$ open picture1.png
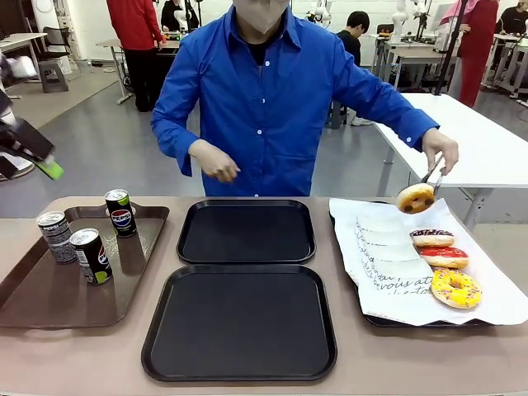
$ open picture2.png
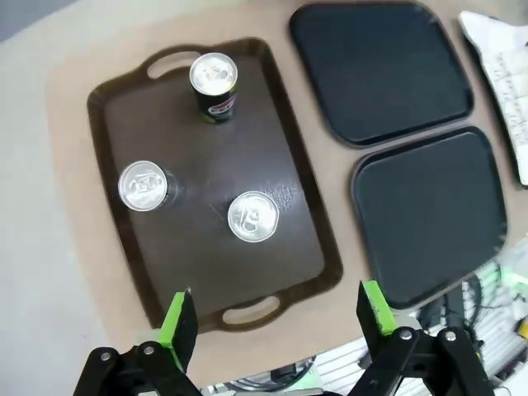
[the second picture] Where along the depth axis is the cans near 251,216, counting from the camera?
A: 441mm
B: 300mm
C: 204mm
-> B
